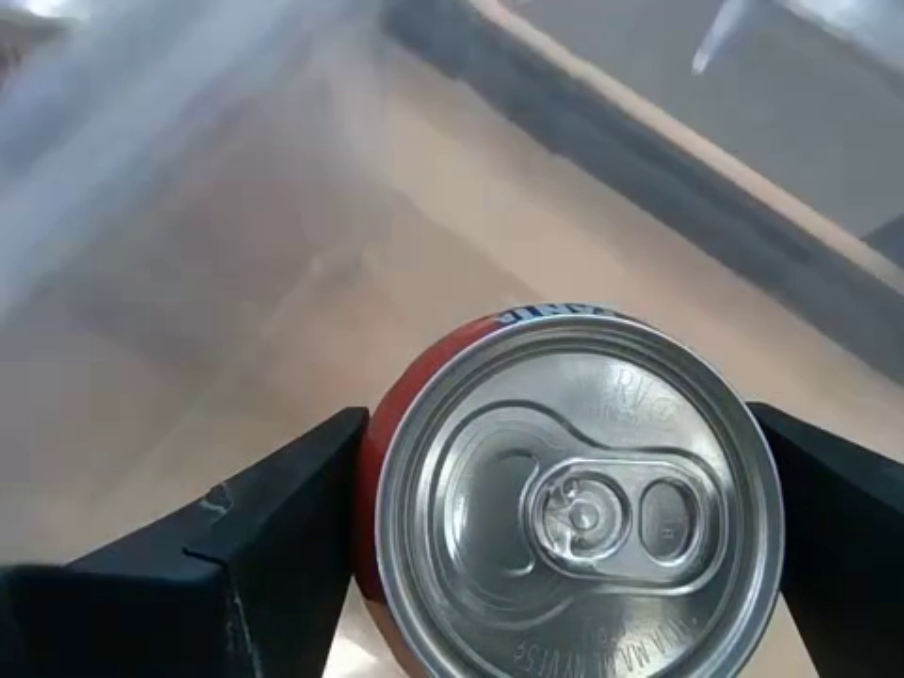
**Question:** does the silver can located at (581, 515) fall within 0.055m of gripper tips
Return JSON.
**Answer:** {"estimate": true}

